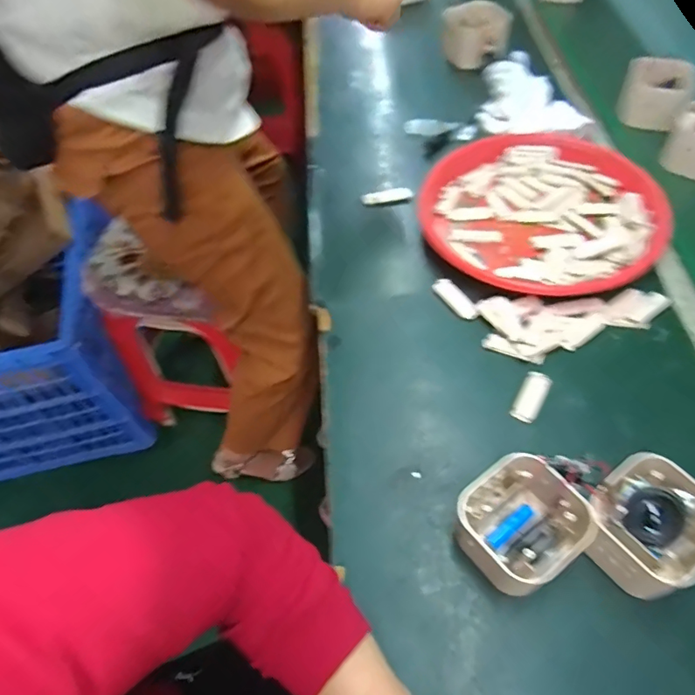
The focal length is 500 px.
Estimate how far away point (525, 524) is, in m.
0.379
